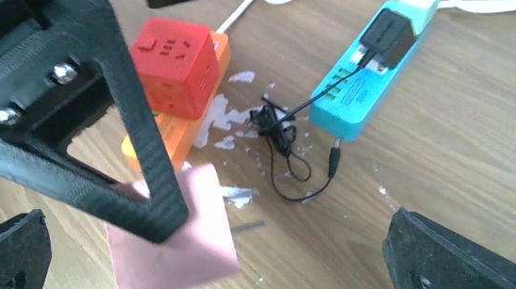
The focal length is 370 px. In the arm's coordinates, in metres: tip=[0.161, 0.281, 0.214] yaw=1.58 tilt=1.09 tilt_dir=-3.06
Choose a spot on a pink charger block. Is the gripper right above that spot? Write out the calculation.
Pink charger block: at (199, 256)
Going straight down, the gripper lands at: (233, 266)
Gap right in the picture ~ -0.011 m
Gap up in the picture ~ 0.003 m
Picture right, in the arm's axes = (cos(yaw), sin(yaw)) = (cos(1.58), sin(1.58)) = (-0.009, 1.000)
Picture up, in the arm's axes = (-sin(yaw), cos(yaw)) = (-1.000, -0.009)
Move = gap right * picture right + gap up * picture up = -0.011 * (-0.009, 1.000) + 0.003 * (-1.000, -0.009) = (-0.003, -0.011) m
Target = tip + move = (0.161, 0.281) + (-0.003, -0.011) = (0.158, 0.270) m
Distance to move = sqrt((-0.003)**2 + (-0.011)**2) = 0.011 m
Lined up (within 0.02 m)? 0.011 < 0.02, so yes
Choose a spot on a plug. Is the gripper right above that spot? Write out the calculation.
Plug: at (388, 40)
Going straight down, the gripper lands at: (233, 266)
Gap right in the picture ~ 0.118 m
Gap up in the picture ~ 0.182 m
Picture right, in the arm's axes = (cos(yaw), sin(yaw)) = (cos(1.58), sin(1.58)) = (-0.009, 1.000)
Picture up, in the arm's axes = (-sin(yaw), cos(yaw)) = (-1.000, -0.009)
Move = gap right * picture right + gap up * picture up = 0.118 * (-0.009, 1.000) + 0.182 * (-1.000, -0.009) = (-0.183, 0.116) m
Target = tip + move = (0.161, 0.281) + (-0.183, 0.116) = (-0.022, 0.397) m
Distance to move = sqrt((-0.183)**2 + 0.116**2) = 0.217 m
Lined up (within 0.02 m)? 0.217 >= 0.02, so no
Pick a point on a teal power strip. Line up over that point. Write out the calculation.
Teal power strip: at (343, 111)
Going straight down, the gripper lands at: (233, 266)
Gap right in the picture ~ 0.083 m
Gap up in the picture ~ 0.151 m
Picture right, in the arm's axes = (cos(yaw), sin(yaw)) = (cos(1.58), sin(1.58)) = (-0.009, 1.000)
Picture up, in the arm's axes = (-sin(yaw), cos(yaw)) = (-1.000, -0.009)
Move = gap right * picture right + gap up * picture up = 0.083 * (-0.009, 1.000) + 0.151 * (-1.000, -0.009) = (-0.152, 0.082) m
Target = tip + move = (0.161, 0.281) + (-0.152, 0.082) = (0.009, 0.363) m
Distance to move = sqrt((-0.152)**2 + 0.082**2) = 0.173 m
Already lined up (within 0.02 m)? 0.173 >= 0.02, so no
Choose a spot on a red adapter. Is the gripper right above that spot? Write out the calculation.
Red adapter: at (172, 52)
Going straight down, the gripper lands at: (233, 266)
Gap right in the picture ~ -0.051 m
Gap up in the picture ~ 0.180 m
Picture right, in the arm's axes = (cos(yaw), sin(yaw)) = (cos(1.58), sin(1.58)) = (-0.009, 1.000)
Picture up, in the arm's axes = (-sin(yaw), cos(yaw)) = (-1.000, -0.009)
Move = gap right * picture right + gap up * picture up = -0.051 * (-0.009, 1.000) + 0.180 * (-1.000, -0.009) = (-0.180, -0.053) m
Target = tip + move = (0.161, 0.281) + (-0.180, -0.053) = (-0.019, 0.228) m
Distance to move = sqrt((-0.180)**2 + (-0.053)**2) = 0.188 m
Lined up (within 0.02 m)? 0.188 >= 0.02, so no
